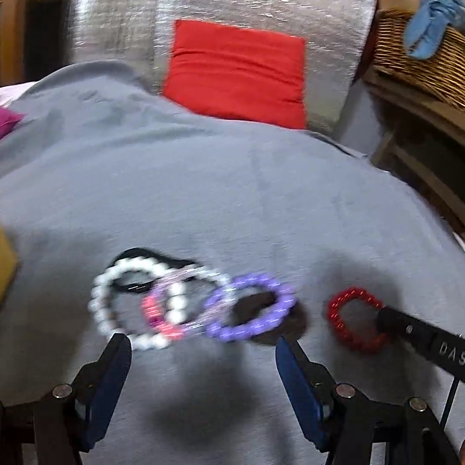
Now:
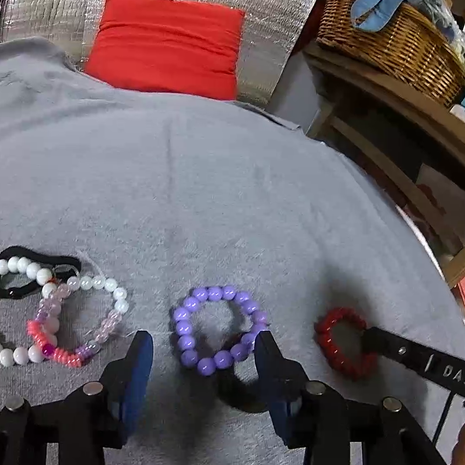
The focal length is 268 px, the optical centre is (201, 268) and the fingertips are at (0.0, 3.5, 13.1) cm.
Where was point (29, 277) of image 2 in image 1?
[154, 275]
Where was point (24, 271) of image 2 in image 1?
[150, 270]
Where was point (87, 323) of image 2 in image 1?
[199, 311]
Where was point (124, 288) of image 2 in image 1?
[235, 285]
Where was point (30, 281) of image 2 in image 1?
[154, 279]
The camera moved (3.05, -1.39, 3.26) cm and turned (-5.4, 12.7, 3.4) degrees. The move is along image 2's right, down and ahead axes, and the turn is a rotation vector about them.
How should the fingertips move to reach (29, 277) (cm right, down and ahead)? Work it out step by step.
Same point in image 1: (154, 275)
Lens distortion: too large to triangulate
Estimated depth ≈ 13.1 cm
Right of the camera ≈ -9.8 cm
Down from the camera ≈ 0.5 cm
Offset = (right, down, depth) − fingertips = (-9.8, 0.5, 13.1) − (0.0, 3.5, 13.1) = (-9.8, -3.0, 0.0) cm
Between the fingers? no
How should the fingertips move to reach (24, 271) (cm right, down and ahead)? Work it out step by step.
Same point in image 1: (150, 270)
Lens distortion: too large to triangulate
Estimated depth ≈ 13.1 cm
Right of the camera ≈ -10.2 cm
Down from the camera ≈ 0.2 cm
Offset = (right, down, depth) − fingertips = (-10.2, 0.2, 13.1) − (0.0, 3.5, 13.1) = (-10.2, -3.3, 0.0) cm
Between the fingers? no
